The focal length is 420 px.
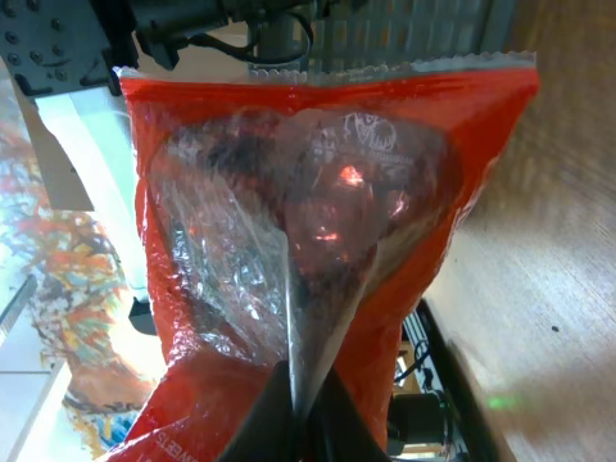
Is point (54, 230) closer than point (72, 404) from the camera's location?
Yes

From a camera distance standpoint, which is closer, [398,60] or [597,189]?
[597,189]

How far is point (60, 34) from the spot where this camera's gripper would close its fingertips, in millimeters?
240

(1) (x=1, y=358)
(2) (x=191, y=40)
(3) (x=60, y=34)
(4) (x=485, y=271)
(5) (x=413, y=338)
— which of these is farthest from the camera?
(1) (x=1, y=358)

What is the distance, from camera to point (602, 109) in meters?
0.329

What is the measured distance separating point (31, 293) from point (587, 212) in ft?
10.946

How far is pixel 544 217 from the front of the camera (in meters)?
0.397

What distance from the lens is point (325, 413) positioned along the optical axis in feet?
0.224

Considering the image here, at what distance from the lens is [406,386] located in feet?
2.131

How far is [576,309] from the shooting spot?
0.357 meters

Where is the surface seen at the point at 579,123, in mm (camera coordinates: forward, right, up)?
(352, 229, 91)

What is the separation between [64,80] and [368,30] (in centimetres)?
30.4

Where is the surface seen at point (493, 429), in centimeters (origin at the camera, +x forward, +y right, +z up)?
(48.9, 21.8, -23.3)

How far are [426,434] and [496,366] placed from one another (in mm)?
133

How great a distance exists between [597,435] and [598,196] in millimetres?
192

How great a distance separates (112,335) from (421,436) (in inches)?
119.30

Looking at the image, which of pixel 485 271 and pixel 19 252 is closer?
pixel 485 271

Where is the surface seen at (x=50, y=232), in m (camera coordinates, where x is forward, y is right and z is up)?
(2.694, -1.691, -0.012)

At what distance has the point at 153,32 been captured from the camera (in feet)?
0.799

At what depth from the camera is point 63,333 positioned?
300.9 cm

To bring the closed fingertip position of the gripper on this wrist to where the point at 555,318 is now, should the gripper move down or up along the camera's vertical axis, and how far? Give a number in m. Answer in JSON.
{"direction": "down", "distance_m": 0.046}

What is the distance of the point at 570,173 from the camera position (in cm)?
36.4

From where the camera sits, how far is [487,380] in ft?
1.643

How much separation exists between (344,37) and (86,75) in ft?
0.922

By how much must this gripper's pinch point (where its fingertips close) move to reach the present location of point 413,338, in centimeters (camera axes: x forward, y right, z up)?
(57.6, 17.1, -13.7)

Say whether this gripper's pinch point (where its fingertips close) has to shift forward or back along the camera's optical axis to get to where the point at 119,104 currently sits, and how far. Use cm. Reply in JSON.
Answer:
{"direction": "forward", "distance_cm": 16.4}

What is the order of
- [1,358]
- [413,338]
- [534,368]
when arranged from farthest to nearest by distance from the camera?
[1,358]
[413,338]
[534,368]
